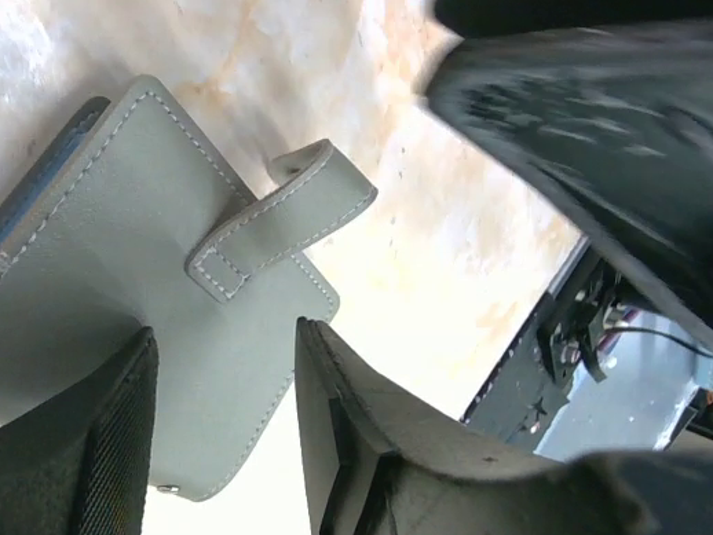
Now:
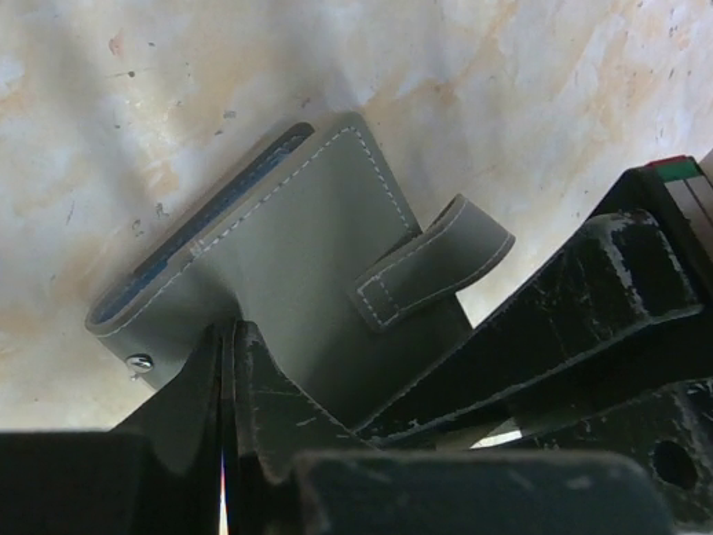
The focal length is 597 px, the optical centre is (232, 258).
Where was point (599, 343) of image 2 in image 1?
moved
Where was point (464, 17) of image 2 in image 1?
[207, 5]
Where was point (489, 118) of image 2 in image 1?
[271, 104]
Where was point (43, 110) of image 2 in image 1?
out of view
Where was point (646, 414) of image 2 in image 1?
moved
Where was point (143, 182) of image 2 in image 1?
out of view
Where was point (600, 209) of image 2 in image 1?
moved
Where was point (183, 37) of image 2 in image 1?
out of view
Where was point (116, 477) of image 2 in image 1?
on the gripper
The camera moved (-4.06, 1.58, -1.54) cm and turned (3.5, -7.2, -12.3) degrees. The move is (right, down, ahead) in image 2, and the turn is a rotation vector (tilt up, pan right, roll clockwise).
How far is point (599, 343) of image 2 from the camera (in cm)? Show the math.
Match in image 1: it moved, so can't triangulate
Depth by eye ≈ 10.9 cm
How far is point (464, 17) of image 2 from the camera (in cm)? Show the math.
Match in image 1: (207, 5)
Lens distortion: small
Corrected for the turn = (207, 5) rotated by (-3.5, 7.2, 12.3) degrees = (331, 53)
Disparity in x = 331 - 464 = -133 px
Pixels from centre = 331 - 232 = 99 px
Depth = (focal length × move right - pixels from centre × move ahead) / disparity = (597 × (-4.06) - 99 × (-1.54)) / (-133) = (-2423.82 - (-152.46)) / (-133) = -2271.36 / (-133) = 17.1 cm
